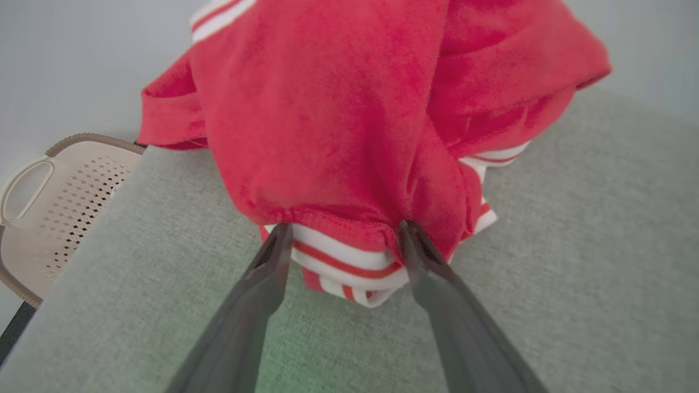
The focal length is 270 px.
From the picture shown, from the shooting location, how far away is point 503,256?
12.0 centimetres

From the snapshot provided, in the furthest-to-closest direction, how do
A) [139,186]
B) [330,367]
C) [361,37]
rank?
[139,186]
[330,367]
[361,37]

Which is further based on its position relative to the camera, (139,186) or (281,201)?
(139,186)

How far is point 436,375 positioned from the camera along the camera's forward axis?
10.1cm

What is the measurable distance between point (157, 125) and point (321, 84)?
0.110 m

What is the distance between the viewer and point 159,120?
143 mm

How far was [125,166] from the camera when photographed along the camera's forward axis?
47.6 cm

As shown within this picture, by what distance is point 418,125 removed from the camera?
3.52 inches

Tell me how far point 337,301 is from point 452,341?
59 millimetres

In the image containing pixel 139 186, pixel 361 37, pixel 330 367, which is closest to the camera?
pixel 361 37

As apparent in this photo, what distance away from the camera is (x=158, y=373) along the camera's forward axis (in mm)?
105

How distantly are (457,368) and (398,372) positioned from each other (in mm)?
51

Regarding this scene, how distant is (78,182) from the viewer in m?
0.446

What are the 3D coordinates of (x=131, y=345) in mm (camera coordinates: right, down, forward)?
(-93, 66, 110)

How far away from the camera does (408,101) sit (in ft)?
0.286

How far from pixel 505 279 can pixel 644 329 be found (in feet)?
0.202

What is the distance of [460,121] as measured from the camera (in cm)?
10.8

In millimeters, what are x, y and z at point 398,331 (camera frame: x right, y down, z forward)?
(20, 57, 108)

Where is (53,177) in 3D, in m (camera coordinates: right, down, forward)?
(-0.487, -0.019, 0.417)

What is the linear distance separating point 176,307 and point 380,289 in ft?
0.294

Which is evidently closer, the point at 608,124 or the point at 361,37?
the point at 361,37

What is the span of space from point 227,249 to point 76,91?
521 millimetres

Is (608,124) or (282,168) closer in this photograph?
(282,168)
